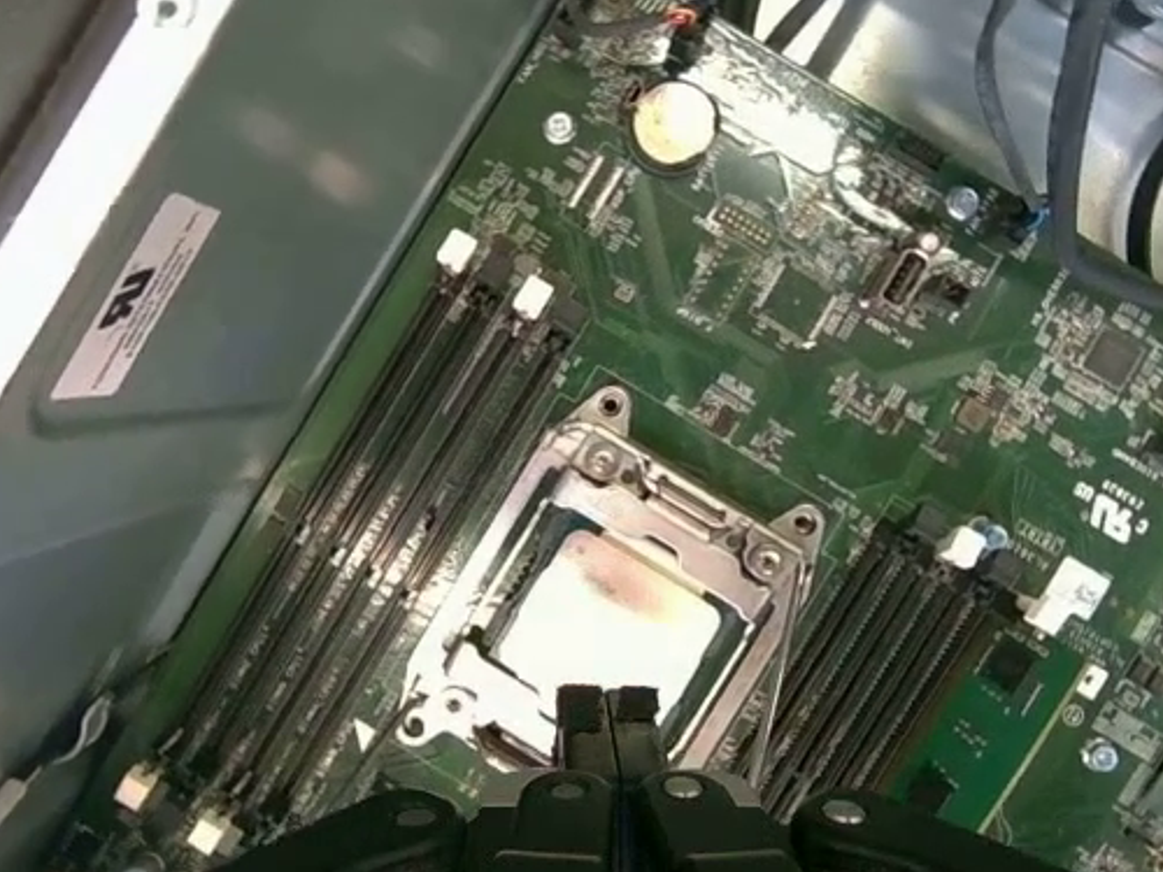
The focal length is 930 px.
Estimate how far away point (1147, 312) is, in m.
0.225
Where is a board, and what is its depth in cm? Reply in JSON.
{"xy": [1024, 403], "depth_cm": 22.6}
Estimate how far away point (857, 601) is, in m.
0.224
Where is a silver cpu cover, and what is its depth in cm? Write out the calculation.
Position in the image: (610, 573)
Edges: (478, 546), (748, 701)
Size in the image = √((748 − 478)² + (701 − 546)²) = 311 px
Physical size ≈ 7.6 cm
Distance from the camera = focal length × physical size ÷ size in the image = 930 × 7.6 ÷ 311 = 22.7 cm
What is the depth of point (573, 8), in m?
0.206
